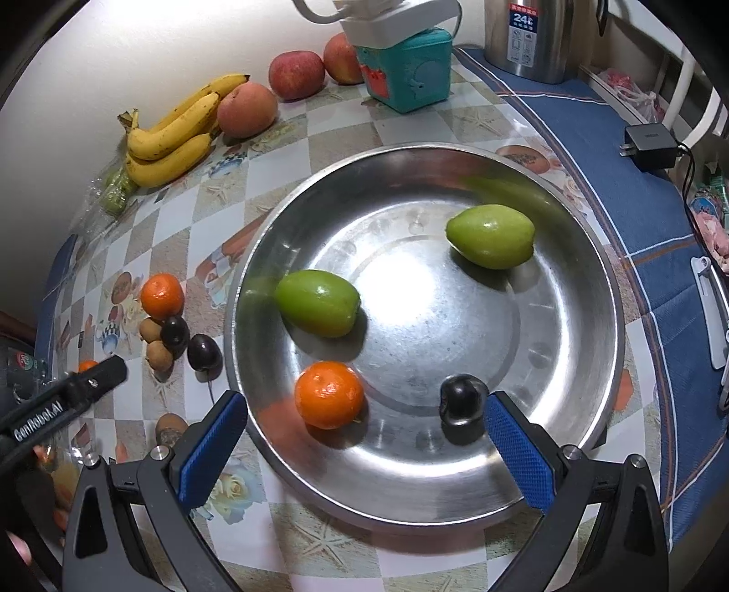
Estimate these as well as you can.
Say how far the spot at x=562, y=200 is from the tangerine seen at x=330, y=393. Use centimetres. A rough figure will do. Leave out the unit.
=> 18
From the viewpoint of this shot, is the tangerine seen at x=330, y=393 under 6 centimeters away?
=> No.
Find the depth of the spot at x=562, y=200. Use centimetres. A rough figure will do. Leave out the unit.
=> 13
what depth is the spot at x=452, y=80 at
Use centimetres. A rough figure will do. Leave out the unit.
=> 24
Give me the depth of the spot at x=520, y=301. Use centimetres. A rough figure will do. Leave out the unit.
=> 16
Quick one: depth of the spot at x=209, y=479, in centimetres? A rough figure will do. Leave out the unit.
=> 7
